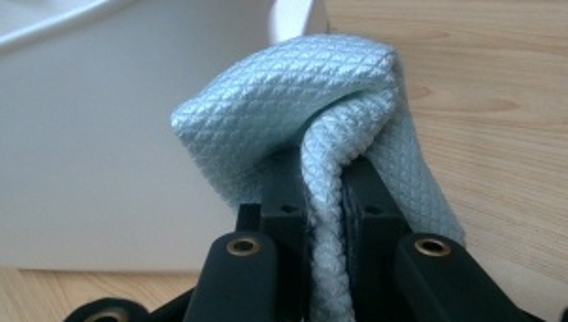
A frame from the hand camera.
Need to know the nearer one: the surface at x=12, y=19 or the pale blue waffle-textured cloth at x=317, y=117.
pale blue waffle-textured cloth at x=317, y=117
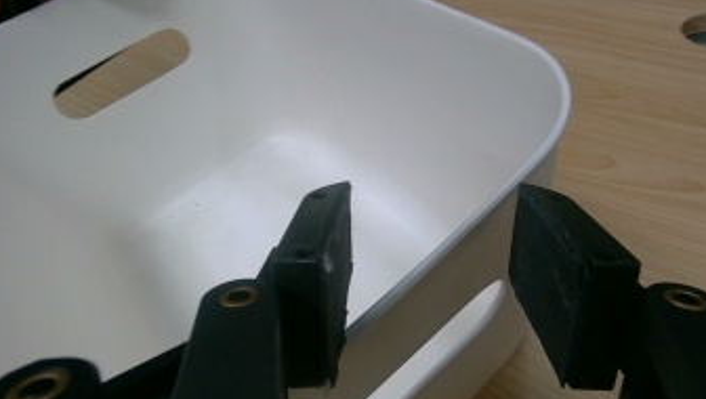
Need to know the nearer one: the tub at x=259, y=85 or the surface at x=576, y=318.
surface at x=576, y=318
